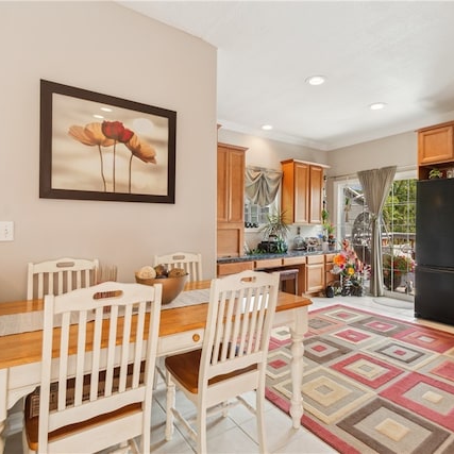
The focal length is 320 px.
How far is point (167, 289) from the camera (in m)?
1.724
